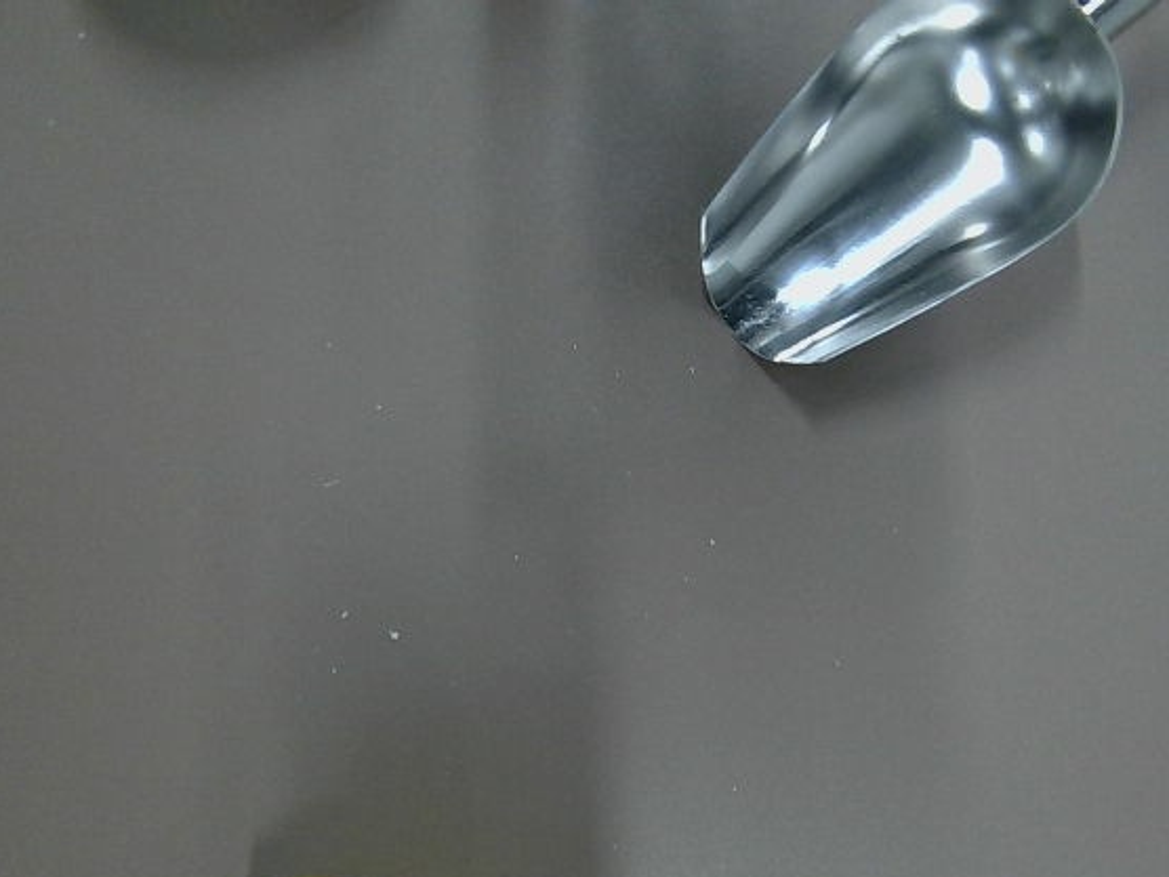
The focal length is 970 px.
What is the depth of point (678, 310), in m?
0.354
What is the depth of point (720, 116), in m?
0.360
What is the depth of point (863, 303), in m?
0.331
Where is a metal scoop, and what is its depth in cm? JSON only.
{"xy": [919, 167], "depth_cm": 33.1}
